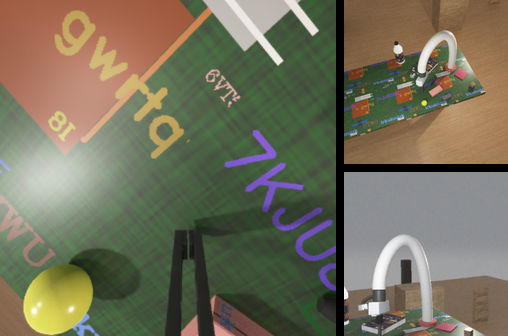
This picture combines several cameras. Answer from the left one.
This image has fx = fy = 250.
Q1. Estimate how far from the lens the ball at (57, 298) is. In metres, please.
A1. 0.155 m

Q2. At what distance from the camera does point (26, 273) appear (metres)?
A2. 0.205 m

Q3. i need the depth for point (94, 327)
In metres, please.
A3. 0.201 m

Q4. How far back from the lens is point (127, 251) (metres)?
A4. 0.173 m

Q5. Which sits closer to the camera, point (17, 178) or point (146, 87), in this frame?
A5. point (146, 87)

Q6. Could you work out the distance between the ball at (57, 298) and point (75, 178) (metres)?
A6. 0.071 m

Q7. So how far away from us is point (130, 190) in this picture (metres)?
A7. 0.159 m

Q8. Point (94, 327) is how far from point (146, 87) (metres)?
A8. 0.181 m

